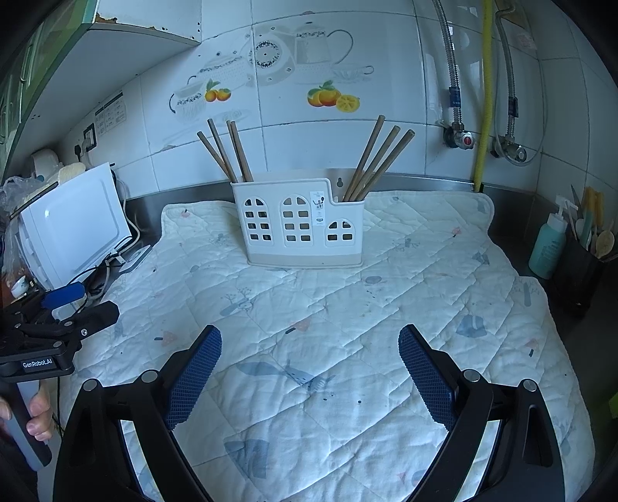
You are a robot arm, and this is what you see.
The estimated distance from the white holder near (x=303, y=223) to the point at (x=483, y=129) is 413 millimeters.
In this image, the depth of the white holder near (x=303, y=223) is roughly 337 millimeters.
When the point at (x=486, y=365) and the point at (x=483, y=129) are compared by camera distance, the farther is the point at (x=483, y=129).
